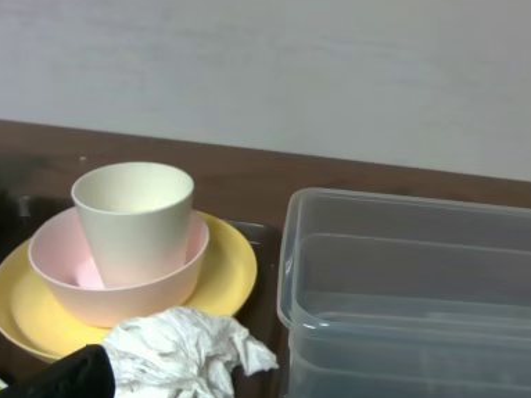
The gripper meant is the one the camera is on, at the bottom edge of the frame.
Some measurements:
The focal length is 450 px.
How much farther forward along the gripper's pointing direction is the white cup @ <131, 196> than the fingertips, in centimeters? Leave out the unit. 22.7
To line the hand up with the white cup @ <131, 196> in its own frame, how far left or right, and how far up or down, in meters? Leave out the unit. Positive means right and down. -0.141, 0.047
